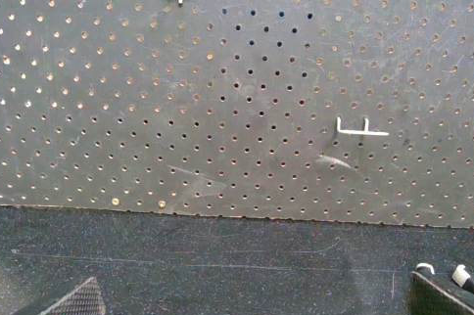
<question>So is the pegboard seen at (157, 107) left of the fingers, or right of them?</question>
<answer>Left</answer>
